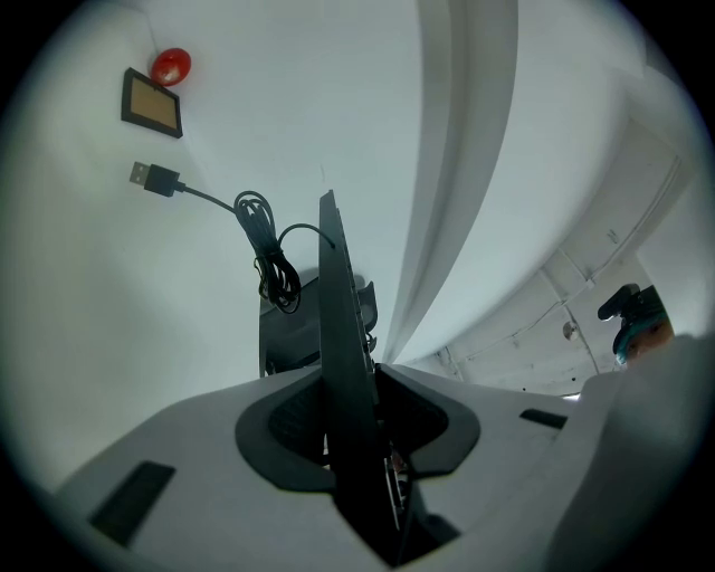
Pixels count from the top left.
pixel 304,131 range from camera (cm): 28
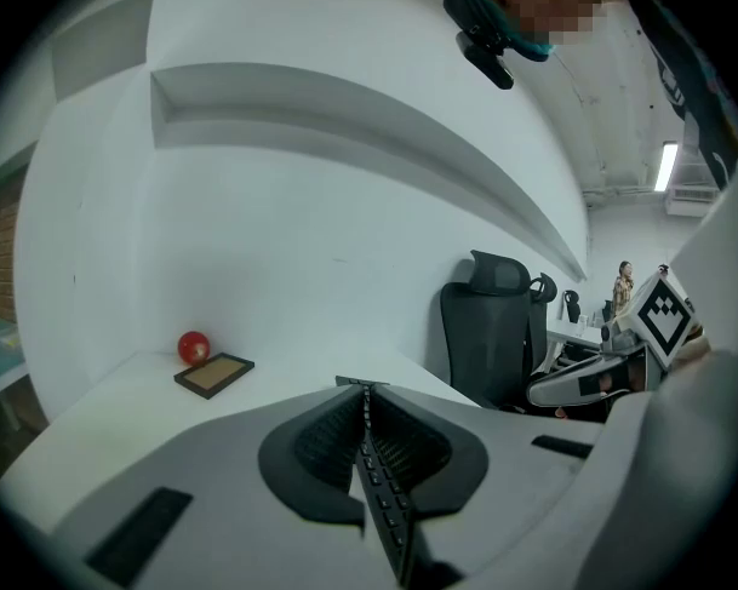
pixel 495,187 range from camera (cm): 71
